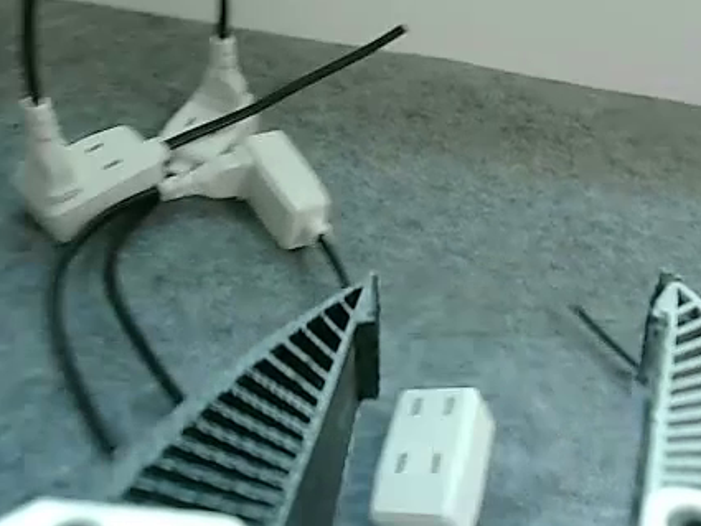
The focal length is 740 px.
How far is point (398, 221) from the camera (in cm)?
37.7
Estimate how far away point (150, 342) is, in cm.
28.1
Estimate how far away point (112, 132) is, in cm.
33.3
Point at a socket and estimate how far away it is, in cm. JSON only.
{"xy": [431, 464], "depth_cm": 23.6}
